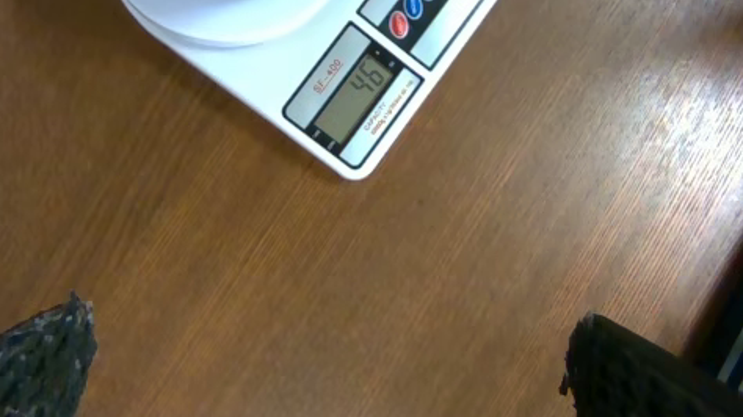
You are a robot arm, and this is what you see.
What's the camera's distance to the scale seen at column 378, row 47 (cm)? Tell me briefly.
It's roughly 30 centimetres from the lens.
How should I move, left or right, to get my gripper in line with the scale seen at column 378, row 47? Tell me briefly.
It's right for the scale seen at column 378, row 47.
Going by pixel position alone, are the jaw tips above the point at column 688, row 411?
Yes.
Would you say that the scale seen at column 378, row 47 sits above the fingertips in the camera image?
Yes.
